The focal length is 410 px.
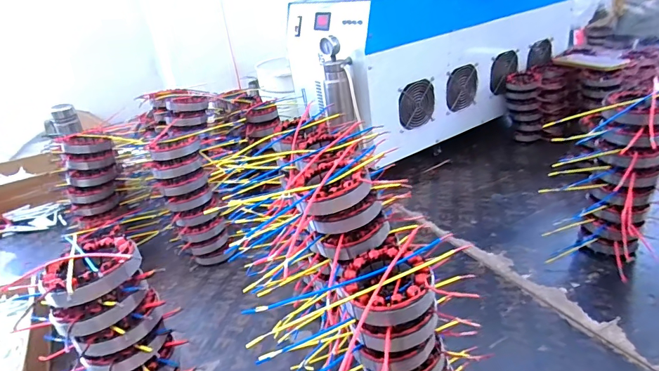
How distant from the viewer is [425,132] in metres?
1.028

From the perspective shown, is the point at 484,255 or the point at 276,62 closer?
the point at 484,255

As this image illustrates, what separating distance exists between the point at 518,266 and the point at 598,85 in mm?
552

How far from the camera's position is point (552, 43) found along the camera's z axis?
118.2cm

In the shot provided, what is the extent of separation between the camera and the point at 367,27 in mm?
846

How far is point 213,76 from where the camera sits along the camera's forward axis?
1587 mm

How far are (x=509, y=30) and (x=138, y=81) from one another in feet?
4.966

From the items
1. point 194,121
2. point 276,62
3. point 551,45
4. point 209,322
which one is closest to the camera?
point 209,322

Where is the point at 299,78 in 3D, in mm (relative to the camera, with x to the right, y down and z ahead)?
(-85, -303, 1139)

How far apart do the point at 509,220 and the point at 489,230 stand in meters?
0.057

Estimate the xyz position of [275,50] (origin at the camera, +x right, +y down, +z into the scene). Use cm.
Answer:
(-21.3, -52.5, 157.2)

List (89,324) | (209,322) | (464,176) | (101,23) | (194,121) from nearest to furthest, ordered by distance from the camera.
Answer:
1. (89,324)
2. (209,322)
3. (194,121)
4. (464,176)
5. (101,23)

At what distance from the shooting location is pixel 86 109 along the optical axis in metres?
1.786

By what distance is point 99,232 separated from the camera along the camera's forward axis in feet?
2.559

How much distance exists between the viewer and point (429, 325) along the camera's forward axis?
390 millimetres

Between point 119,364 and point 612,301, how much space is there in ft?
2.178

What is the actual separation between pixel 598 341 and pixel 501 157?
616mm

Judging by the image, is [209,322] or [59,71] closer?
[209,322]

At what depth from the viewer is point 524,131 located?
1.116m

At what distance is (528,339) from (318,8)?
0.827 m

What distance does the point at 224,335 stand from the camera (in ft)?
2.075

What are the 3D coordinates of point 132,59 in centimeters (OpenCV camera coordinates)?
(-86.3, -55.3, 175.8)

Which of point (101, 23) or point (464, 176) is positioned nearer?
point (464, 176)
